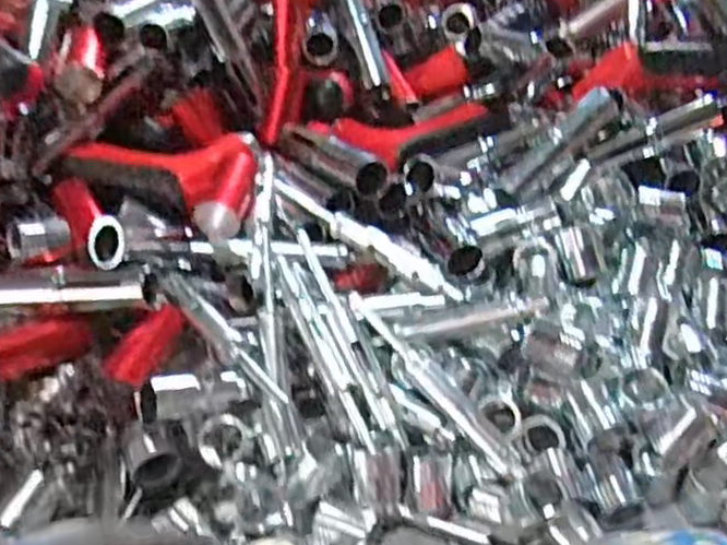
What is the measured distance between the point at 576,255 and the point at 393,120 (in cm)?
22.8

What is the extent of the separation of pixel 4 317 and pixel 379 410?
26.1 centimetres

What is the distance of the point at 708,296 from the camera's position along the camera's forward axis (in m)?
0.53

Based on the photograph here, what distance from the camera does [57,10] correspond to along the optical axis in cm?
69.5

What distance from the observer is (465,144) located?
0.65 m

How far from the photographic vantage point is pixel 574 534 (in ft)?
1.43

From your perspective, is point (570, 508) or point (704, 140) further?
point (704, 140)

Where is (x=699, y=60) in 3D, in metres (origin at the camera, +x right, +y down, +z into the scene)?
(0.294, -0.186, 0.693)

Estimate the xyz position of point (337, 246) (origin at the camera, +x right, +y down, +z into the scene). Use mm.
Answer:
(-17, -18, 560)

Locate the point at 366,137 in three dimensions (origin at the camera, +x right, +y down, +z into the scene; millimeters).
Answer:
(3, -113, 679)

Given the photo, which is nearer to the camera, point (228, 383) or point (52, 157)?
point (228, 383)

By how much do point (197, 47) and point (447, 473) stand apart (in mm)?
416

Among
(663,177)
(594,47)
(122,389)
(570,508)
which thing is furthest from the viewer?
(594,47)

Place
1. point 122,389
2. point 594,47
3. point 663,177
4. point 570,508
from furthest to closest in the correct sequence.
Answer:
point 594,47
point 663,177
point 122,389
point 570,508

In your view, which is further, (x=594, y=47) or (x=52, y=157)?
(x=594, y=47)

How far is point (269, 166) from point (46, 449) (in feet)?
0.82

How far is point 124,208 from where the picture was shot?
591 millimetres

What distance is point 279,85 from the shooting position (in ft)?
2.18

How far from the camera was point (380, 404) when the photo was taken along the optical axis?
0.48 meters

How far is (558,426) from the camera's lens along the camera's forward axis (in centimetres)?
47.5

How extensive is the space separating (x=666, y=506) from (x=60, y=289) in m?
0.40

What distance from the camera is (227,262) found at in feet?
1.79

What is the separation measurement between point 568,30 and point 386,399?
1.349ft
